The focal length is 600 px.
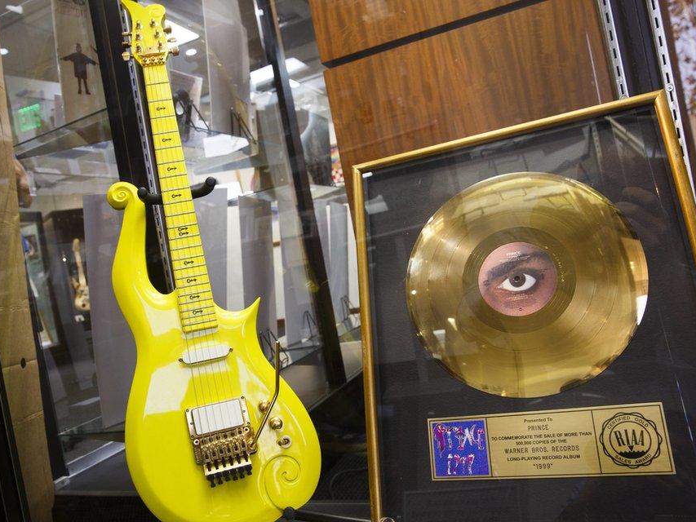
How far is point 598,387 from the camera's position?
2.48 ft

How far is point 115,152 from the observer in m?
1.40

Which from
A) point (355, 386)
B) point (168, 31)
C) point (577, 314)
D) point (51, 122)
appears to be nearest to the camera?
point (577, 314)

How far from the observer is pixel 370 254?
90cm

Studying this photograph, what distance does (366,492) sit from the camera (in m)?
1.12

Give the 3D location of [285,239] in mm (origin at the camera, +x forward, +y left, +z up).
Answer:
(1326, 139, 48)

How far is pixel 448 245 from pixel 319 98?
54cm

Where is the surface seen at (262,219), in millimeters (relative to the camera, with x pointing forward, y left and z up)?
(1325, 190, 91)

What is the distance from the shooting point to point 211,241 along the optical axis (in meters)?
1.29

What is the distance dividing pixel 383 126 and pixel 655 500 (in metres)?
0.67

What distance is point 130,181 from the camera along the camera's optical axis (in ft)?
4.55

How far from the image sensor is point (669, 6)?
806 mm

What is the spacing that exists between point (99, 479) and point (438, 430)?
0.96 meters

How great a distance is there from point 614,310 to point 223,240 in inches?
32.0

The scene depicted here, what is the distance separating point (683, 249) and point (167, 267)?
103 cm

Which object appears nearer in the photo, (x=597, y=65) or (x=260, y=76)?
(x=597, y=65)

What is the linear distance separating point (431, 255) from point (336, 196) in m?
0.42

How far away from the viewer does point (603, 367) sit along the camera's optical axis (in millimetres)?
759

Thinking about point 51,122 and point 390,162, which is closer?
point 390,162

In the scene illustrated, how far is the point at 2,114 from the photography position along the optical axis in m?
1.34

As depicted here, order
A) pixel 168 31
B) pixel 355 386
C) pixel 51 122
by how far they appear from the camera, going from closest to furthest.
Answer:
1. pixel 168 31
2. pixel 355 386
3. pixel 51 122

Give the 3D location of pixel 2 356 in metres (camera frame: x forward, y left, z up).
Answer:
(1.24, 0.72, -0.20)
